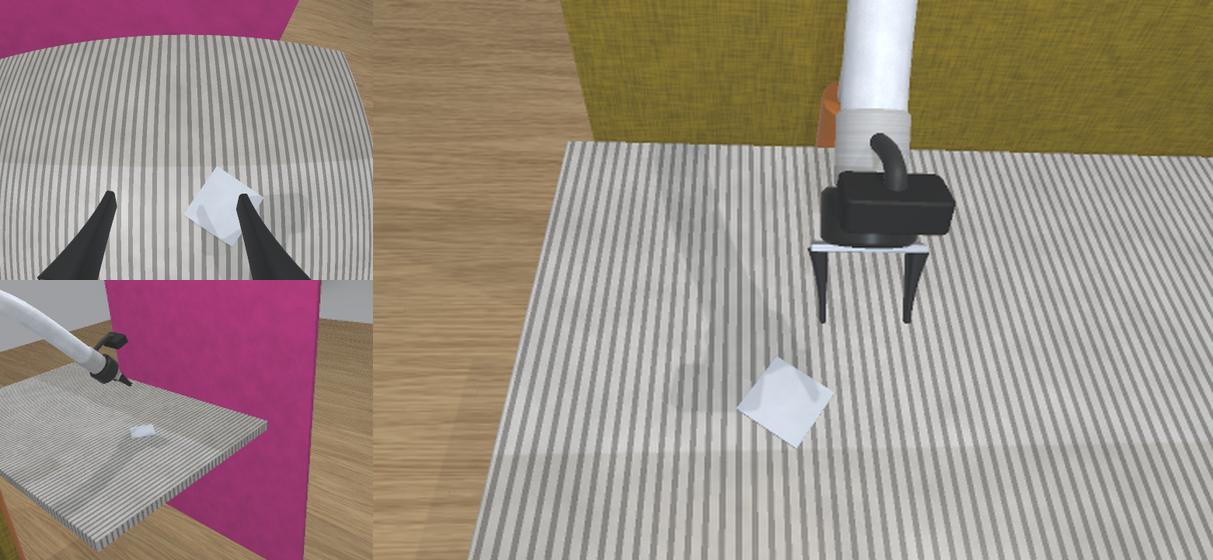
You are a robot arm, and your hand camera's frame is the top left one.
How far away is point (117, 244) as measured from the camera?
23.4 cm

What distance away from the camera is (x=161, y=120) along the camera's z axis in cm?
28.4

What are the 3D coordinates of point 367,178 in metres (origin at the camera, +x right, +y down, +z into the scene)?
(0.278, 0.059, 0.262)

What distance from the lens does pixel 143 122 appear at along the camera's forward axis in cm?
28.3

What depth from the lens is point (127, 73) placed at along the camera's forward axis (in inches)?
12.09

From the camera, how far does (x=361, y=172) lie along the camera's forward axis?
0.870ft

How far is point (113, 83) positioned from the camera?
0.302 meters

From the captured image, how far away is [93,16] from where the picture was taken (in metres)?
0.543

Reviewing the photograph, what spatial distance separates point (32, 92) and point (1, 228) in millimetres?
219

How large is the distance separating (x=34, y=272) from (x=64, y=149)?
0.587 feet

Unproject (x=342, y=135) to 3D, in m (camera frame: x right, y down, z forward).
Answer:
(0.239, -0.007, 0.283)

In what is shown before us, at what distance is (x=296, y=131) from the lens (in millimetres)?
283

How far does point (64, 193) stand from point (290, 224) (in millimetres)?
288

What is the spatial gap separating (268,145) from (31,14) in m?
0.716

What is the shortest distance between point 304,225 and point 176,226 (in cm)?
16.3

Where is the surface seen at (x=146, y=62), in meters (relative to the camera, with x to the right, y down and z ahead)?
(-0.059, -0.114, 0.313)

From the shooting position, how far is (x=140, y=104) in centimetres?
29.1
